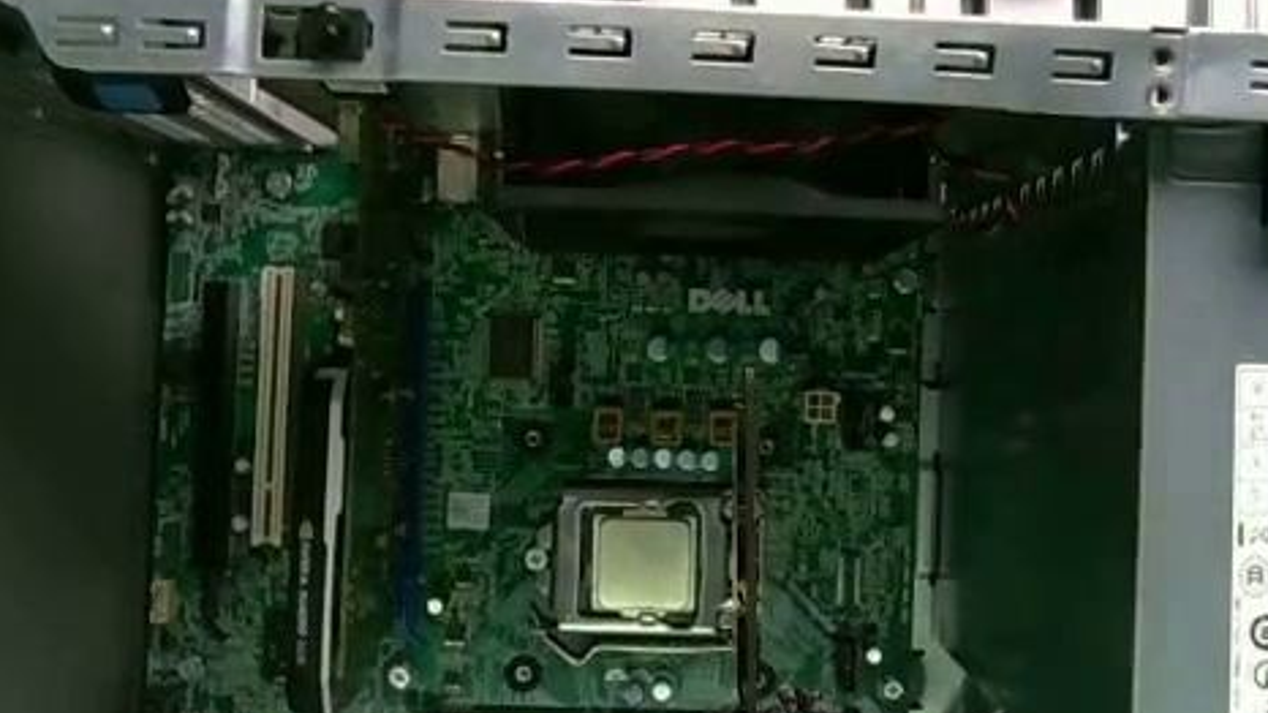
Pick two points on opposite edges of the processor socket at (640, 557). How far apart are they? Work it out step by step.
True size ≈ 4.8 cm
Edges: (640, 488), (640, 638)
Size in pixels = 638 - 488 = 150 px
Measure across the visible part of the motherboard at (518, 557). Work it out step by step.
True size ≈ 24.2 cm
Edges: (155, 533), (912, 585)
Size in pixels = √((912 - 155)² + (585 - 533)²) = 759 px
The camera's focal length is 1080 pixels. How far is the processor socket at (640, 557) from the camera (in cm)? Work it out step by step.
Depth = focal length × true size / size in pixels = 1080 × 4.8 / 150 = 34.6 cm
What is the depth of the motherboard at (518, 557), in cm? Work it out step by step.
Depth = focal length × true size / size in pixels = 1080 × 24.2 / 759 = 34.4 cm
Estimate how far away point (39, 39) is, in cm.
18.9
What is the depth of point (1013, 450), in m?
0.284
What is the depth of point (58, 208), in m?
0.276
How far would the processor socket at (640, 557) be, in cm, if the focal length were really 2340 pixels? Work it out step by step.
Depth = focal length × true size / size in pixels = 2340 × 4.8 / 150 = 74.9 cm
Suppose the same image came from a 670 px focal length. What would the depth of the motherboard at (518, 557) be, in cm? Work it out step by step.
Depth = focal length × true size / size in pixels = 670 × 24.2 / 759 = 21.4 cm
